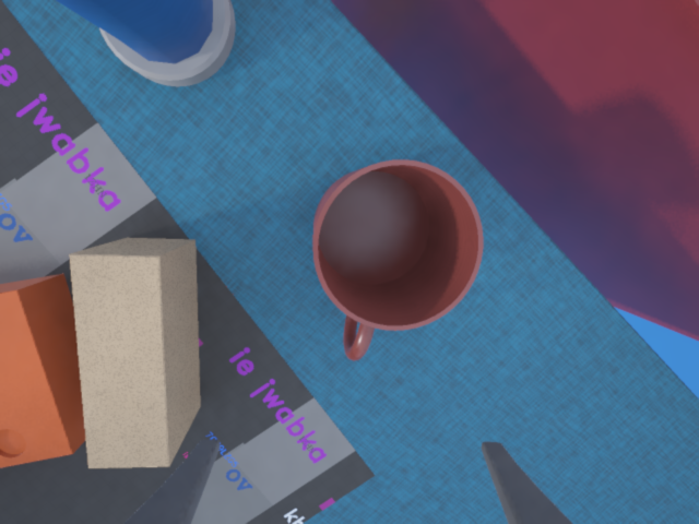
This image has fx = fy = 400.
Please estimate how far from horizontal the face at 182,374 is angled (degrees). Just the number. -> 90
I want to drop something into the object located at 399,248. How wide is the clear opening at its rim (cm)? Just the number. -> 9.4
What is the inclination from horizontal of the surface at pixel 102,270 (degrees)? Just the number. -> 0
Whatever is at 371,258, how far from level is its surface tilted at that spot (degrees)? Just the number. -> 0
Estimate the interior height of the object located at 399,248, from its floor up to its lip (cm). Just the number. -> 10.2
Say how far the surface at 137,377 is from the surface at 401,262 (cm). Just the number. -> 21.1
